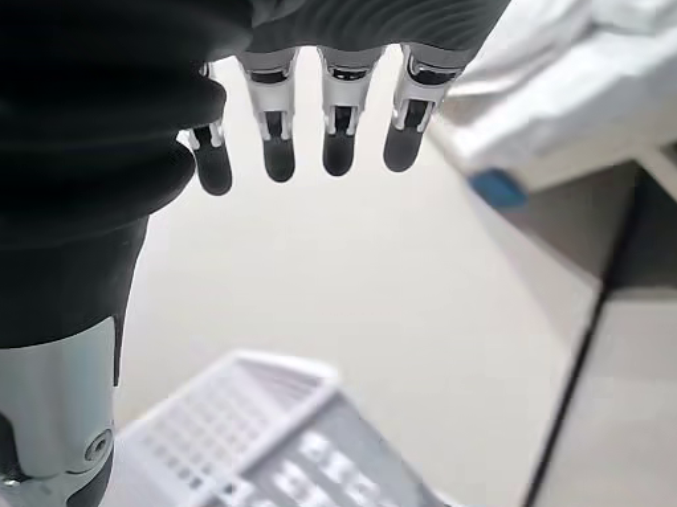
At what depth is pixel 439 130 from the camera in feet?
2.98

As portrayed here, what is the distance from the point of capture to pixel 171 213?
26.73 inches

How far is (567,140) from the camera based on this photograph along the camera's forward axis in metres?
0.76

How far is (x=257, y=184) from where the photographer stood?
2.436ft
